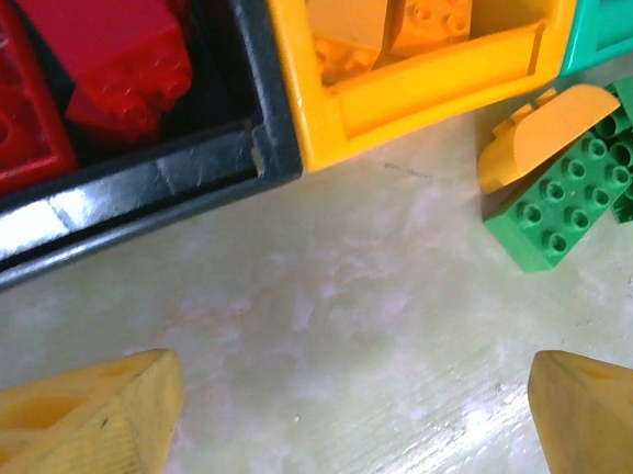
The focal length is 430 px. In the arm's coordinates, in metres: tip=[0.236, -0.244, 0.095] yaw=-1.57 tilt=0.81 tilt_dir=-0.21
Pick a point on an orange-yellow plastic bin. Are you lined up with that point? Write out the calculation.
Orange-yellow plastic bin: at (427, 79)
Spot straight below the gripper: (311, 338)
Error right in the picture ~ 0.033 m
Error up in the picture ~ 0.093 m
Picture right, in the arm's axes = (cos(yaw), sin(yaw)) = (cos(-1.57), sin(-1.57)) = (0.001, -1.000)
Picture up, in the arm's axes = (-sin(yaw), cos(yaw)) = (1.000, 0.001)
Move = error right * picture right + error up * picture up = 0.033 * (0.001, -1.000) + 0.093 * (1.000, 0.001) = (0.093, -0.033) m
Target = tip + move = (0.236, -0.244) + (0.093, -0.033) = (0.329, -0.277) m
Distance to move = sqrt(0.093**2 + (-0.033)**2) = 0.099 m
Lined up (within 0.02 m)? 0.099 >= 0.02, so no
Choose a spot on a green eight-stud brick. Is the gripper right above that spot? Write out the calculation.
Green eight-stud brick: at (564, 205)
Spot straight below the gripper: (311, 338)
Error right in the picture ~ 0.104 m
Error up in the picture ~ 0.057 m
Picture right, in the arm's axes = (cos(yaw), sin(yaw)) = (cos(-1.57), sin(-1.57)) = (0.001, -1.000)
Picture up, in the arm's axes = (-sin(yaw), cos(yaw)) = (1.000, 0.001)
Move = error right * picture right + error up * picture up = 0.104 * (0.001, -1.000) + 0.057 * (1.000, 0.001) = (0.057, -0.104) m
Target = tip + move = (0.236, -0.244) + (0.057, -0.104) = (0.293, -0.348) m
Distance to move = sqrt(0.057**2 + (-0.104)**2) = 0.119 m
Lined up (within 0.02 m)? 0.119 >= 0.02, so no
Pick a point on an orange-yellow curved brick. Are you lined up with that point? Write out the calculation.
Orange-yellow curved brick: at (547, 134)
Spot straight below the gripper: (311, 338)
Error right in the picture ~ 0.091 m
Error up in the picture ~ 0.083 m
Picture right, in the arm's axes = (cos(yaw), sin(yaw)) = (cos(-1.57), sin(-1.57)) = (0.001, -1.000)
Picture up, in the arm's axes = (-sin(yaw), cos(yaw)) = (1.000, 0.001)
Move = error right * picture right + error up * picture up = 0.091 * (0.001, -1.000) + 0.083 * (1.000, 0.001) = (0.083, -0.091) m
Target = tip + move = (0.236, -0.244) + (0.083, -0.091) = (0.319, -0.335) m
Distance to move = sqrt(0.083**2 + (-0.091)**2) = 0.123 m
Lined up (within 0.02 m)? 0.123 >= 0.02, so no
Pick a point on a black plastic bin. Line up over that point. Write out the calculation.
Black plastic bin: at (143, 194)
Spot straight below the gripper: (311, 338)
Error right in the picture ~ -0.059 m
Error up in the picture ~ 0.042 m
Picture right, in the arm's axes = (cos(yaw), sin(yaw)) = (cos(-1.57), sin(-1.57)) = (0.001, -1.000)
Picture up, in the arm's axes = (-sin(yaw), cos(yaw)) = (1.000, 0.001)
Move = error right * picture right + error up * picture up = -0.059 * (0.001, -1.000) + 0.042 * (1.000, 0.001) = (0.042, 0.059) m
Target = tip + move = (0.236, -0.244) + (0.042, 0.059) = (0.278, -0.185) m
Distance to move = sqrt(0.042**2 + 0.059**2) = 0.072 m
Lined up before moving (within 0.02 m)? 0.072 >= 0.02, so no
